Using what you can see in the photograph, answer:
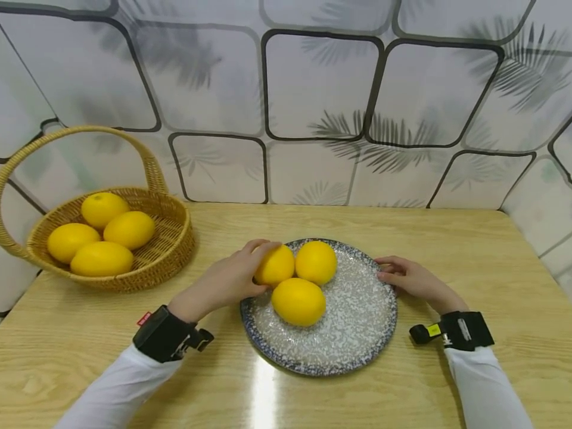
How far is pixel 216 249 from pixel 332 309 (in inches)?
10.67

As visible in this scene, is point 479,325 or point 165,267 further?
point 165,267

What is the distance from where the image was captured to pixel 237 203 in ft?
2.333

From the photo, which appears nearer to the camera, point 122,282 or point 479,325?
point 479,325

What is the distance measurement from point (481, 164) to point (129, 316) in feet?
2.437

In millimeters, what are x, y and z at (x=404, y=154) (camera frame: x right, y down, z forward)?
(246, -139, 578)

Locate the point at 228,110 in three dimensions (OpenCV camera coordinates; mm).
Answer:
(-104, -213, 535)

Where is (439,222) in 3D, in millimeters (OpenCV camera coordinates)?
(366, 23, 653)

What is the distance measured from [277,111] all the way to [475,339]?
0.514 metres

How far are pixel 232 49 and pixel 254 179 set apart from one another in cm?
27.4

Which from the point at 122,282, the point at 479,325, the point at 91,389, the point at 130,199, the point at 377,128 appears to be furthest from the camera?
the point at 130,199

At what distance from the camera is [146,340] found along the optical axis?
13.44 inches

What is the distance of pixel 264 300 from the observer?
509 mm

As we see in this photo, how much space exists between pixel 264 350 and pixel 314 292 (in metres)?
0.121

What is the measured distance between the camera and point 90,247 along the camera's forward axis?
507mm

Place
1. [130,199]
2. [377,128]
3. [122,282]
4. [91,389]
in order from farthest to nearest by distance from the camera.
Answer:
1. [130,199]
2. [377,128]
3. [122,282]
4. [91,389]

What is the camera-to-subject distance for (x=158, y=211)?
64.0cm

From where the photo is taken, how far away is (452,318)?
1.337ft

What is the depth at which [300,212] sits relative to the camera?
676 millimetres

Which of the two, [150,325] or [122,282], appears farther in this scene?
[122,282]

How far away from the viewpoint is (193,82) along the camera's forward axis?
0.507 meters

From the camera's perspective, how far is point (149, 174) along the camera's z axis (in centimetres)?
58.2

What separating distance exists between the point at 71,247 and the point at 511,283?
80.1 centimetres
